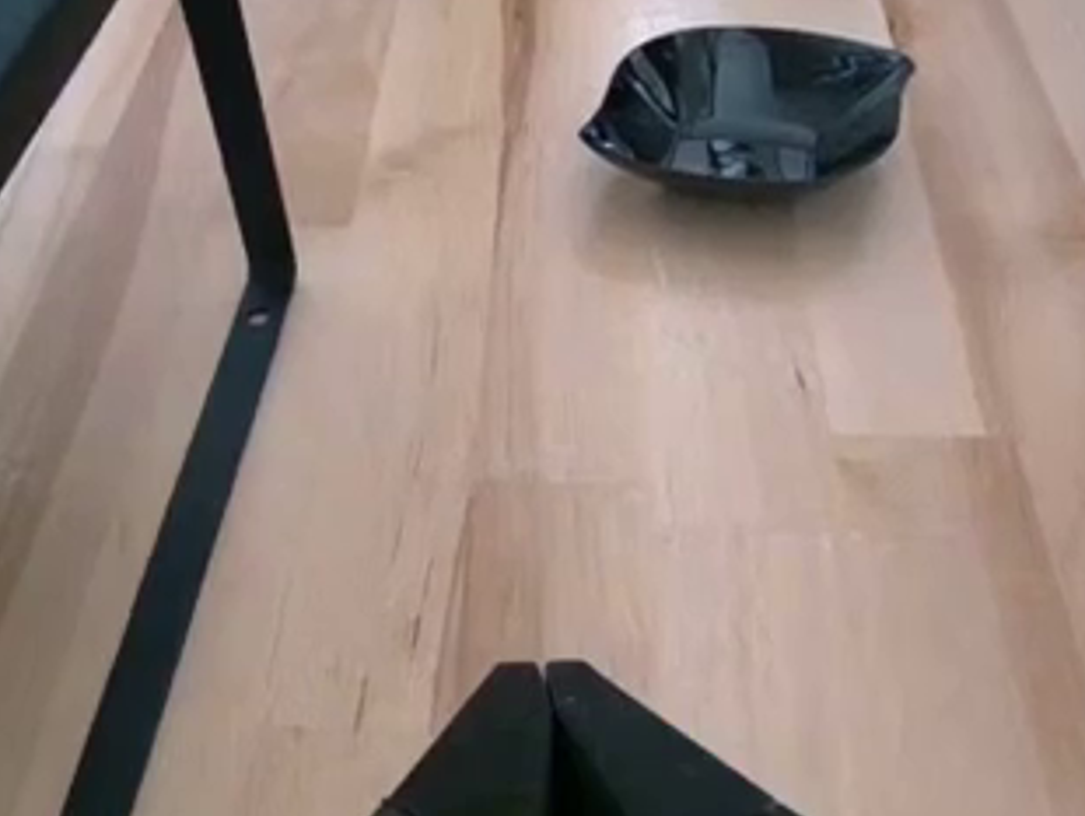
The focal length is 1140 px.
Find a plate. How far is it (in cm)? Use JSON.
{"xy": [750, 103], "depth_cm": 36.1}
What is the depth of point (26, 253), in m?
0.369
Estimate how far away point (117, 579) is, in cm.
28.5
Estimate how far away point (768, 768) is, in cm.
24.2
